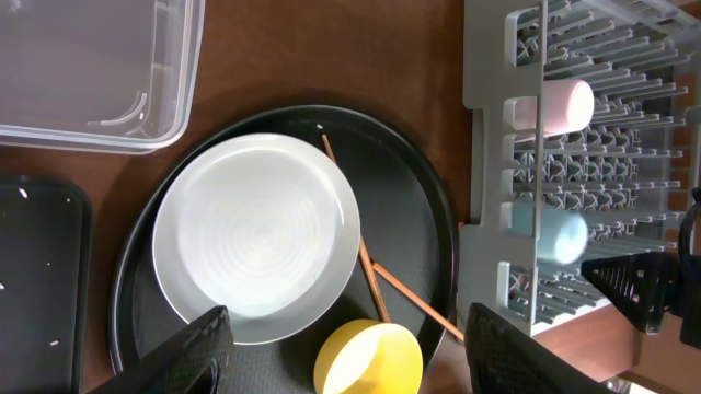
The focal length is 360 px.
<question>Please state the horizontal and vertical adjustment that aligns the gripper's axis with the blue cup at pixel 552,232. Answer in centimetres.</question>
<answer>right by 23.2 cm; down by 14.3 cm</answer>
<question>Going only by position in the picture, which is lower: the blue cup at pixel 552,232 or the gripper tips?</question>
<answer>the gripper tips</answer>
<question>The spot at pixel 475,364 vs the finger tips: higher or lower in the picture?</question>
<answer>lower</answer>
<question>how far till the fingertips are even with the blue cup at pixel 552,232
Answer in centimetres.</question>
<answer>about 27.9 cm</answer>
